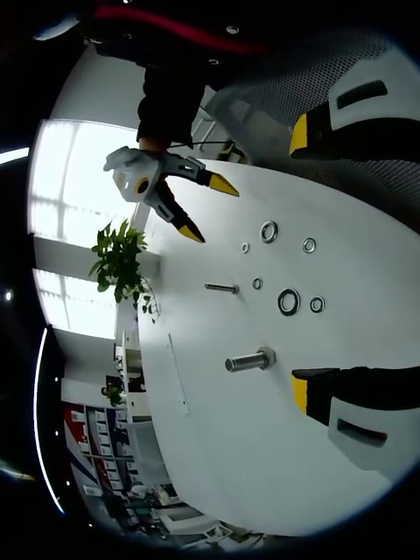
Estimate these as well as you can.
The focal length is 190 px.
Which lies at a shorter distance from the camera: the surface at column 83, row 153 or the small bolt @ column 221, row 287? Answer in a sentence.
Pretty sure it's the small bolt @ column 221, row 287.
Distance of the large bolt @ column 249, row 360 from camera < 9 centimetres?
Nope
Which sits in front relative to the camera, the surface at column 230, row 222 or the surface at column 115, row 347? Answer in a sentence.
That's the surface at column 230, row 222.
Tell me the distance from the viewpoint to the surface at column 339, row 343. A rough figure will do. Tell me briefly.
About 15 centimetres.
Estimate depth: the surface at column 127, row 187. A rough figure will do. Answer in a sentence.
I'd estimate 22 centimetres.
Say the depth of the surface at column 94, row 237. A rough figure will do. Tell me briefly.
Maybe 229 centimetres.
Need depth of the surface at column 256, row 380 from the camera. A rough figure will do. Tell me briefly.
About 24 centimetres from the camera.
